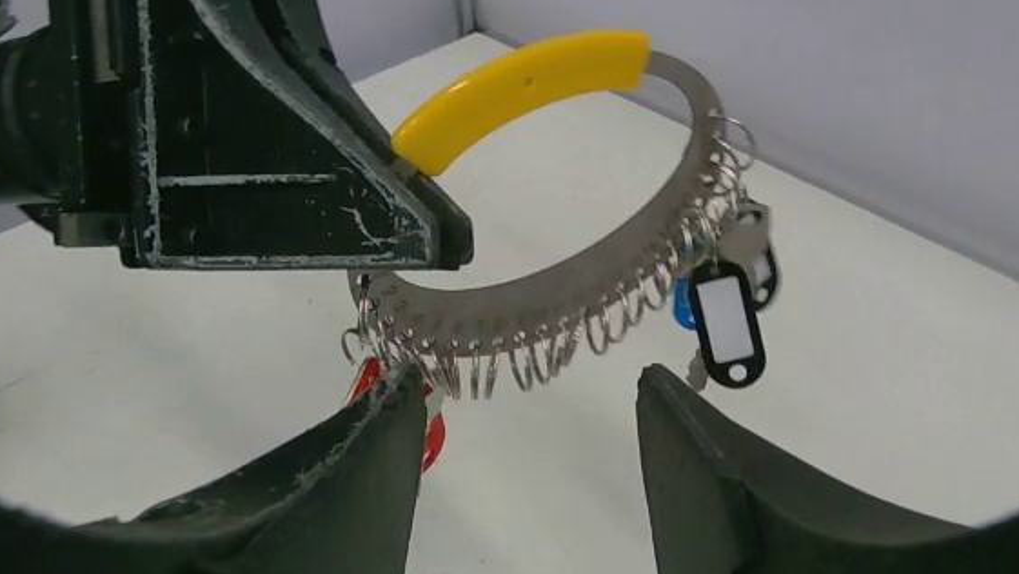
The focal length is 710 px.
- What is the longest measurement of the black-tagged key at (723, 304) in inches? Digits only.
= 2.0
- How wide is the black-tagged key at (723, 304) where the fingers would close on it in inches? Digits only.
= 0.9
